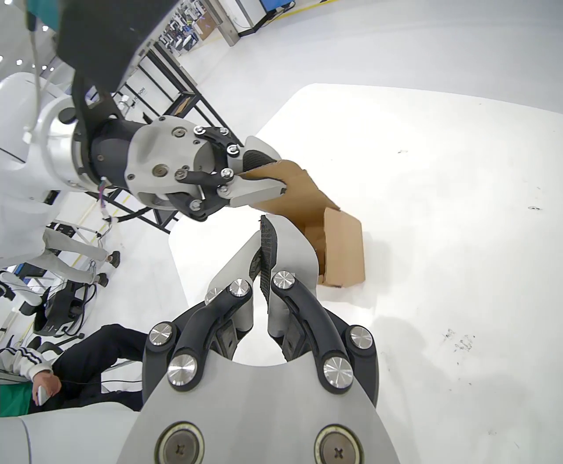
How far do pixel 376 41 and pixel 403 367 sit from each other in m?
2.378

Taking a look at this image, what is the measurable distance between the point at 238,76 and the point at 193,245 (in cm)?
334.0

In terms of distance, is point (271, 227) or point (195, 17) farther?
point (195, 17)

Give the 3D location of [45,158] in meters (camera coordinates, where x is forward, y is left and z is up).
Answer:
(0.155, 0.165, 0.056)

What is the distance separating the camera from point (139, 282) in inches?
68.14

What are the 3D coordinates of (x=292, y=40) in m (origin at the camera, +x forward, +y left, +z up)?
(2.543, -0.361, 2.445)

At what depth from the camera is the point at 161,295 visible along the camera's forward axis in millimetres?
1485

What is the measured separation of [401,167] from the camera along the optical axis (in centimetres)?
31.1

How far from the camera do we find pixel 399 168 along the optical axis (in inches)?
12.34

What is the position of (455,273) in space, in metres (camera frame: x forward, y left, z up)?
(0.221, -0.211, -0.046)

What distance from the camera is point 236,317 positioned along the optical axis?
0.080 m

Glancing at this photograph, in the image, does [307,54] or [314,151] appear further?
[307,54]

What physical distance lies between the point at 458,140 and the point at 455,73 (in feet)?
4.683

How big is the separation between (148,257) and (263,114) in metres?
1.700

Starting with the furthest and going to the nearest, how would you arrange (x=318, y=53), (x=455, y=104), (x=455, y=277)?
(x=318, y=53) → (x=455, y=104) → (x=455, y=277)

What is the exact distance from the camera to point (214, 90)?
10.573 feet

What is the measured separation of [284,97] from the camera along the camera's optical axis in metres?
2.007

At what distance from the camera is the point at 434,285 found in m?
0.227

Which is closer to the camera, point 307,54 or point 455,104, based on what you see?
point 455,104

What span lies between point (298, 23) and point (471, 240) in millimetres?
3817

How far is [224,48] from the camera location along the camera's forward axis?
3914 millimetres

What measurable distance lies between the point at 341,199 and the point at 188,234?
0.384m

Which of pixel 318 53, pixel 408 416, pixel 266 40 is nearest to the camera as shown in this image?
pixel 408 416
